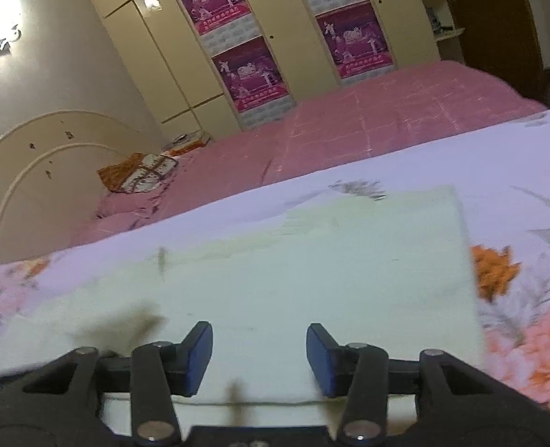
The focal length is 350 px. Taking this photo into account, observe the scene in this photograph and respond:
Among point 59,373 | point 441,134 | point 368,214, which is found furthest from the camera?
point 441,134

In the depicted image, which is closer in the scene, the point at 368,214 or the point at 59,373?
the point at 59,373

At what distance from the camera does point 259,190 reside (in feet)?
1.236

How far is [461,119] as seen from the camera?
909 mm

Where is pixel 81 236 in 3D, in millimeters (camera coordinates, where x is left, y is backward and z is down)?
(813, -1322, 44)

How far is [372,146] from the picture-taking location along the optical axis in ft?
3.174

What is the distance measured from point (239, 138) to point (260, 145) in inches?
13.25

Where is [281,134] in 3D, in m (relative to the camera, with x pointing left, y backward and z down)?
(-0.026, -1.401, -0.360)

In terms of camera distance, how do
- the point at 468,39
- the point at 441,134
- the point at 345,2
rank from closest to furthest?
the point at 441,134 < the point at 345,2 < the point at 468,39

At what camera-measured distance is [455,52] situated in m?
2.235

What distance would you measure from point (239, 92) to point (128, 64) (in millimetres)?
827

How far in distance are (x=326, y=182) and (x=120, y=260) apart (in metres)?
0.238

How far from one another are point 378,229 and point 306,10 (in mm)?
2172

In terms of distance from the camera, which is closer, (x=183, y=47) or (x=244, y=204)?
(x=244, y=204)

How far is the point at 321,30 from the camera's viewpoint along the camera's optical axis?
1988 millimetres

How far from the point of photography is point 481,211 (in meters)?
0.213

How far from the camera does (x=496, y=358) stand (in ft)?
0.432

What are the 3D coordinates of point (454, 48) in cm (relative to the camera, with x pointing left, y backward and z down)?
(-138.9, -222.0, -137.6)

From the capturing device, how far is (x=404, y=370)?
84 millimetres

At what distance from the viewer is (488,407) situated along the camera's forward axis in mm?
55

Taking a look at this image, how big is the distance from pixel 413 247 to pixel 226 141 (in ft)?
5.887

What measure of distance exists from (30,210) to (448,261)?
1514 millimetres

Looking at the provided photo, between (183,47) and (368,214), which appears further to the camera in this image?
(183,47)
